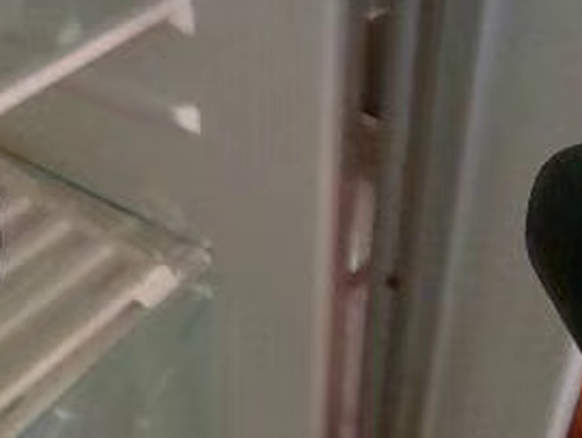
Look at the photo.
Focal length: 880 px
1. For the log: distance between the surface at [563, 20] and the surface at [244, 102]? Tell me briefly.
roughly 15.8 cm
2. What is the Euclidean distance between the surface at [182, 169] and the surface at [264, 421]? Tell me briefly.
Somewhere around 18.5 cm.
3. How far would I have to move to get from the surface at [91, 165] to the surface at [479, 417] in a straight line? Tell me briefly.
Just about 25.2 cm.
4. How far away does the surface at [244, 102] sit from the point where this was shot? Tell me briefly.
About 42.6 cm.
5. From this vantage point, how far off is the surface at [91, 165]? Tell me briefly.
Close to 50.5 cm.
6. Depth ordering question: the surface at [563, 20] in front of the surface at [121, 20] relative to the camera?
yes
